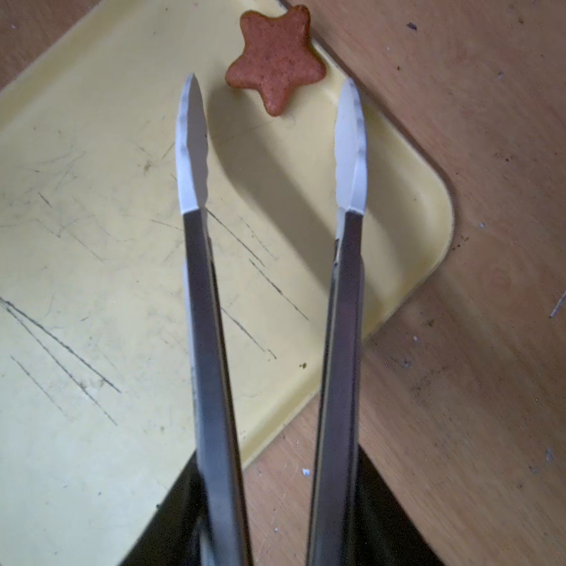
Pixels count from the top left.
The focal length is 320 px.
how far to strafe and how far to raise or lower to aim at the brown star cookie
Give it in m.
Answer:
Right by 0.001 meters, up by 0.108 meters.
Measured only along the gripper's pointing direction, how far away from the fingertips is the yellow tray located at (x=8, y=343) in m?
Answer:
Approximately 0.074 meters.
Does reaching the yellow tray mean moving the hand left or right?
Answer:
Left.
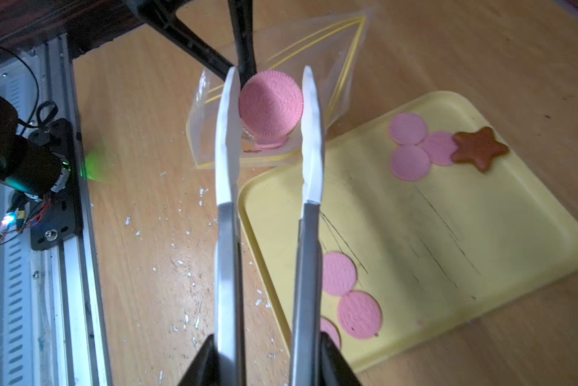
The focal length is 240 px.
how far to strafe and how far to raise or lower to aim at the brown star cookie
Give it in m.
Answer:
Right by 0.238 meters, up by 0.024 meters.
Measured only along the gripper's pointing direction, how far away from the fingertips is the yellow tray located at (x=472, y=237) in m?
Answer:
Approximately 0.154 meters.
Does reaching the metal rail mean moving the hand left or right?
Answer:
Left.
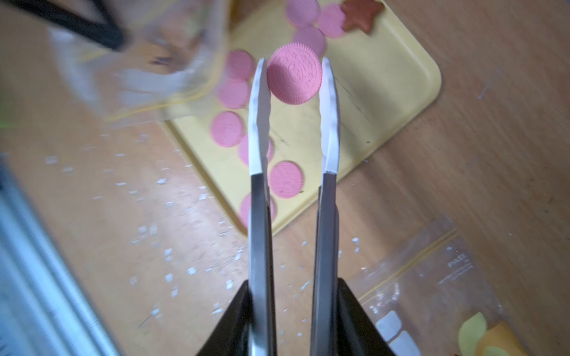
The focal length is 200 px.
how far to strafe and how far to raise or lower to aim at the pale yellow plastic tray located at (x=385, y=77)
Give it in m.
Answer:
Right by 0.120 meters, up by 0.080 meters.
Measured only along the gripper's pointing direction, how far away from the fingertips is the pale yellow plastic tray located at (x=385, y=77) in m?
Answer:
Approximately 0.216 meters.
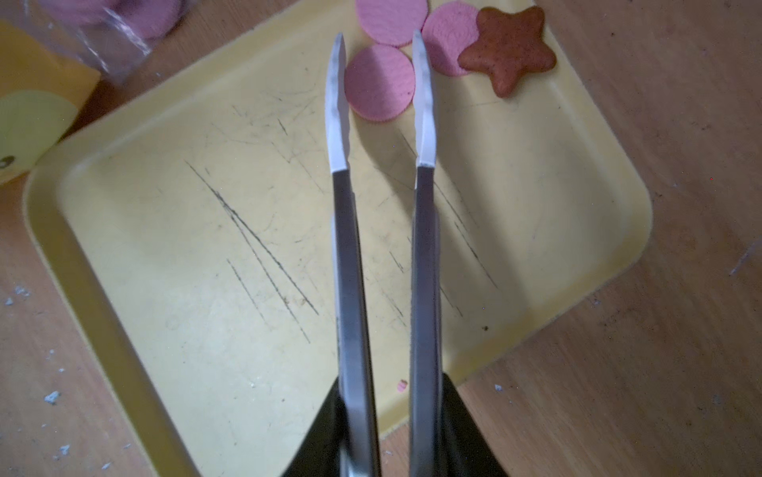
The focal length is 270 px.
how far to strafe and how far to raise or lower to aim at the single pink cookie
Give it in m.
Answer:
Left by 0.005 meters, up by 0.092 meters.
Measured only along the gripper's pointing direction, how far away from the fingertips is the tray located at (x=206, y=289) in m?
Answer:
Approximately 0.062 meters.
